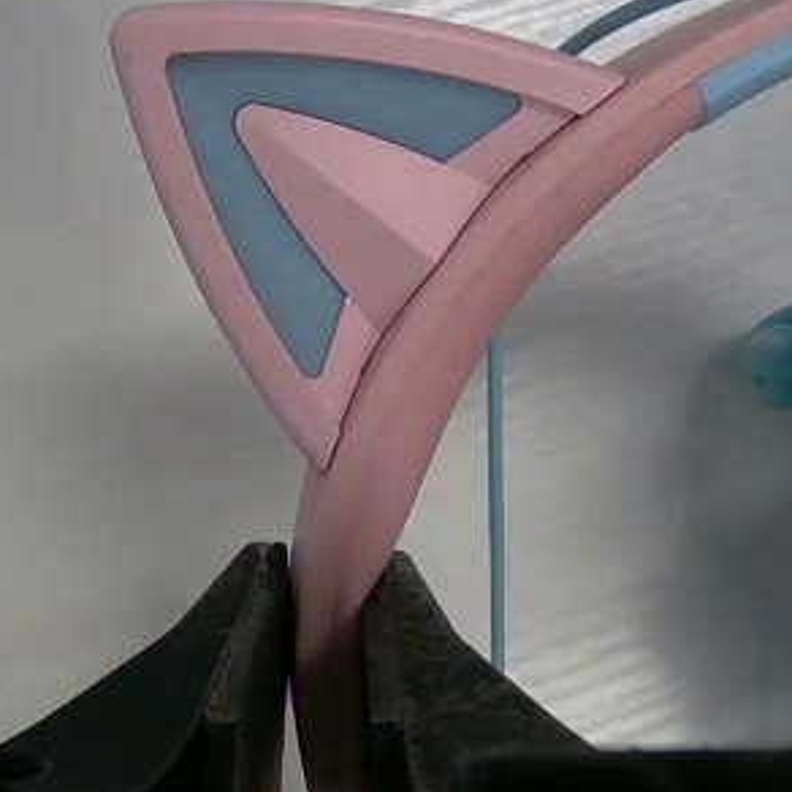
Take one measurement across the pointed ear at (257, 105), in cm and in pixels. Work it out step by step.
Real size ~ 4.0 cm
Edges: (136, 11), (444, 251)
Apparent size = sqrt((444 - 136)**2 + (251 - 11)**2) = 390 px
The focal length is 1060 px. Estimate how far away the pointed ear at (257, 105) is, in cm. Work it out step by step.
Distance = focal length * real size / apparent size = 1060 * 4.0 / 390 = 10.9 cm
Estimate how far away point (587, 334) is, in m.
0.212
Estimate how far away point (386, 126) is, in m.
0.110
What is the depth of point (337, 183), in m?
0.111
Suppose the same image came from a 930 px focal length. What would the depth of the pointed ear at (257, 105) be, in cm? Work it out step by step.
Distance = focal length * real size / apparent size = 930 * 4.0 / 390 = 9.5 cm
